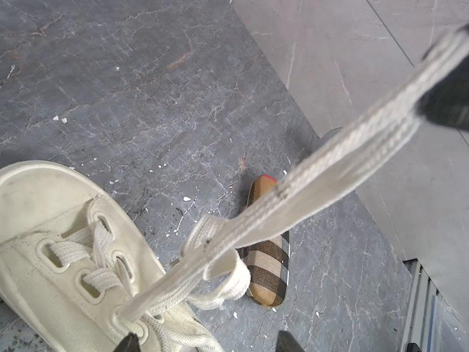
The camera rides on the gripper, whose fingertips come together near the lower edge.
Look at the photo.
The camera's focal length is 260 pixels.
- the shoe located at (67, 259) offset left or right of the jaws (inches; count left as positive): +3.4
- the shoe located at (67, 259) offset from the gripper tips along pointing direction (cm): 6.6
